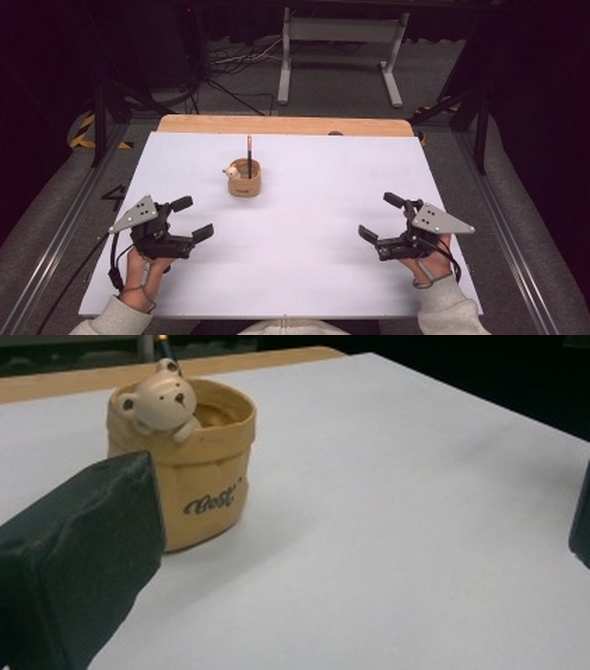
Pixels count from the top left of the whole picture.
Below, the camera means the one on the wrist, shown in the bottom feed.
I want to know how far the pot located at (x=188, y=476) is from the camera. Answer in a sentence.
In camera coordinates, the pot located at (x=188, y=476) has a depth of 22.4 cm.
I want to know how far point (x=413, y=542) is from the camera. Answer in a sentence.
In camera coordinates, point (x=413, y=542) has a depth of 29.5 cm.
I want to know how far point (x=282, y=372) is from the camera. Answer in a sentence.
In camera coordinates, point (x=282, y=372) has a depth of 54.4 cm.
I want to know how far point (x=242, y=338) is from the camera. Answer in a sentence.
In camera coordinates, point (x=242, y=338) has a depth of 269.5 cm.
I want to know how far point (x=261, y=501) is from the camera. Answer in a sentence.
In camera coordinates, point (x=261, y=501) has a depth of 30.7 cm.
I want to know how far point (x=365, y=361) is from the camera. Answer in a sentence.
In camera coordinates, point (x=365, y=361) has a depth of 66.6 cm.
